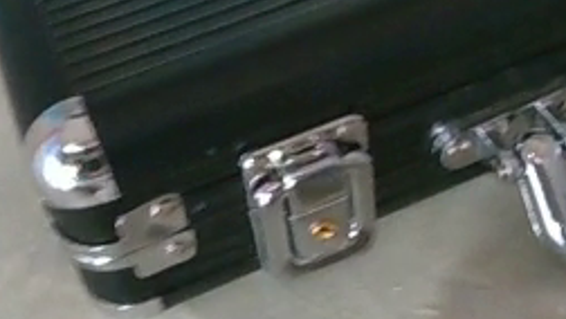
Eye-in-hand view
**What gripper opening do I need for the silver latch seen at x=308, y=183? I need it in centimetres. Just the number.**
2.7

